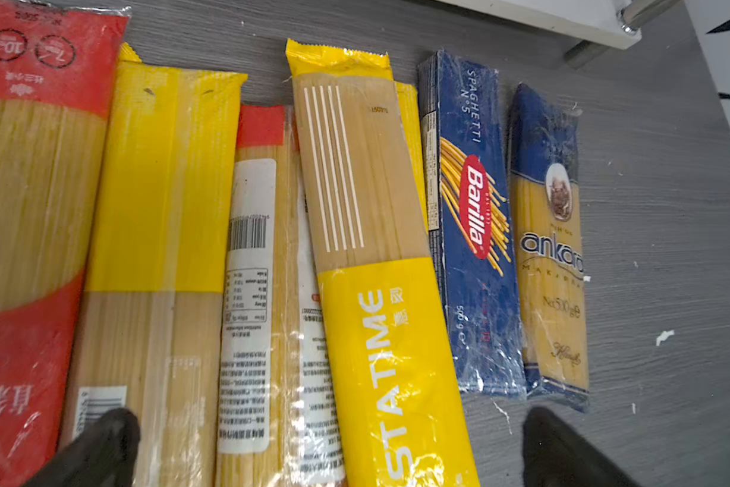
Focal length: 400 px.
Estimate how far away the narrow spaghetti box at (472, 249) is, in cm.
31.1
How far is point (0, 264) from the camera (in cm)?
20.2
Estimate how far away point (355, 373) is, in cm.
23.8
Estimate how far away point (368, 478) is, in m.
0.224
